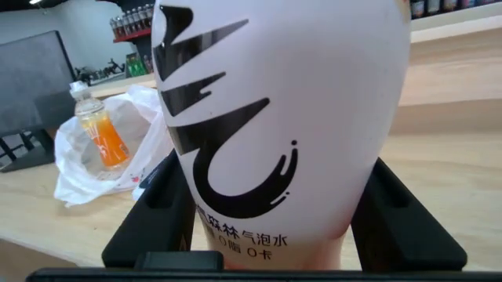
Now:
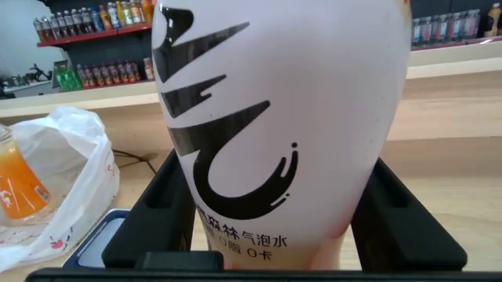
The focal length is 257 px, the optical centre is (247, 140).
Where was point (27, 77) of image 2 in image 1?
[105, 71]
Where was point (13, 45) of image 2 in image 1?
[96, 43]
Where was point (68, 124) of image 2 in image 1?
[139, 97]
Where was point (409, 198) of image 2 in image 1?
on the gripper
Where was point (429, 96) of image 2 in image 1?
[444, 59]
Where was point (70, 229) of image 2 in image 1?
[143, 170]
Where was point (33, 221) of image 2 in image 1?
[119, 168]
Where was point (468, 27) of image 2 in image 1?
out of view
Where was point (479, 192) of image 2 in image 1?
[476, 144]
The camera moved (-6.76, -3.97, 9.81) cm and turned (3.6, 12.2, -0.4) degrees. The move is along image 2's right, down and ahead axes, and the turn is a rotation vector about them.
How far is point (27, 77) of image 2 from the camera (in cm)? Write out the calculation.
In image 1: (105, 71)
Lens distortion: small
Without the rotation = (105, 71) rotated by (-3.6, -12.2, 0.4) degrees = (27, 77)
Shift in x = 27 - 27 = 0 px, too small to triangulate
Estimated depth ≈ 353.1 cm
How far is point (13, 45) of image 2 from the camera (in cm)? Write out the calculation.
In image 1: (96, 43)
Lens distortion: small
Without the rotation = (96, 43) rotated by (-3.6, -12.2, 0.4) degrees = (16, 45)
Shift in x = 16 - 13 = 3 px, too small to triangulate
Estimated depth ≈ 333.9 cm
